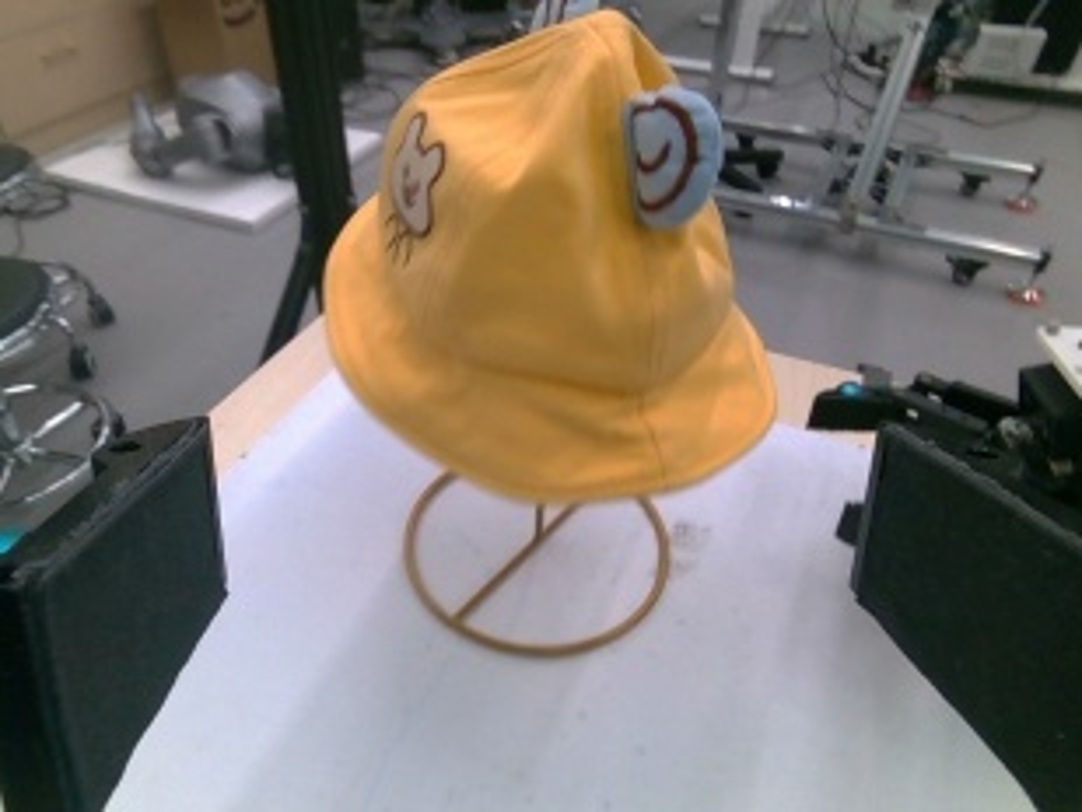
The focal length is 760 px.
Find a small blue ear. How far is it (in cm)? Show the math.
Location: (670, 120)
Edges: (669, 85), (681, 221)
Span in pixels = √((681 − 669)² + (221 − 85)²) = 137 px
Real span ≈ 4.1 cm
Depth = focal length × real span ÷ span in pixels = 760 × 4.1 ÷ 137 = 22.7 cm
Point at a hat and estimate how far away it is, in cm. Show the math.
Location: (541, 337)
Edges: (485, 55), (580, 500)
Span in pixels = √((580 − 485)² + (500 − 55)²) = 455 px
Real span ≈ 17.1 cm
Depth = focal length × real span ÷ span in pixels = 760 × 17.1 ÷ 455 = 28.6 cm
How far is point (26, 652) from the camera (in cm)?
6.2
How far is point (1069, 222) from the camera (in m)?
2.006
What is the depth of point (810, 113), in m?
2.617
